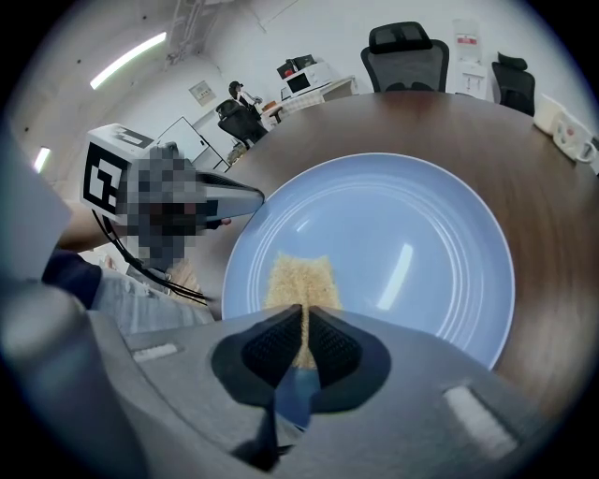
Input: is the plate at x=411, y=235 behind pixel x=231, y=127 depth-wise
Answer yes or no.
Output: No
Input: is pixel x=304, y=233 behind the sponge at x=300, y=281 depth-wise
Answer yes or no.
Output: Yes
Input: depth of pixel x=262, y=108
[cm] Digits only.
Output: 253.4
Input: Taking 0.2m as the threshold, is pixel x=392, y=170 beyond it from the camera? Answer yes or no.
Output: No
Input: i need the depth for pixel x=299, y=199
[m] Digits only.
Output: 0.187
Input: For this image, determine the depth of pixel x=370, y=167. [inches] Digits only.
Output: 6.0
